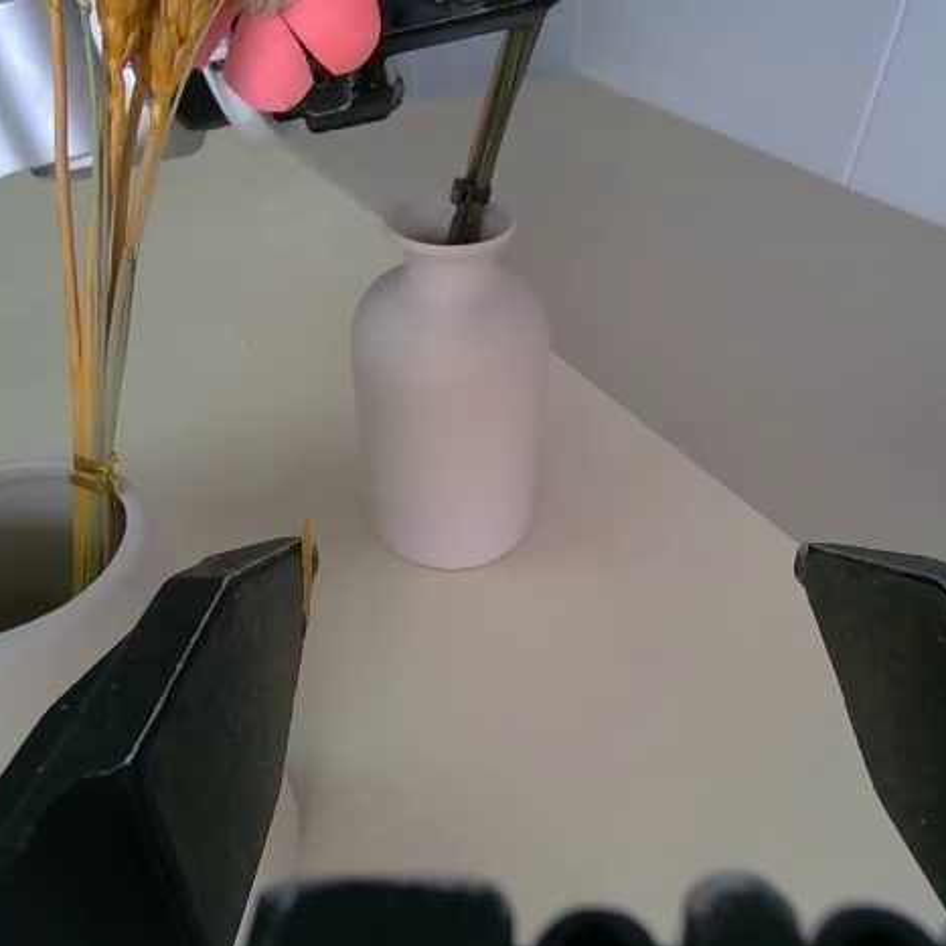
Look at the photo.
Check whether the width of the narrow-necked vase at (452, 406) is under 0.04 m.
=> no
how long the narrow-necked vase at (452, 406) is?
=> ~14.1 cm
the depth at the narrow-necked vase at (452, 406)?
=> ~28.8 cm
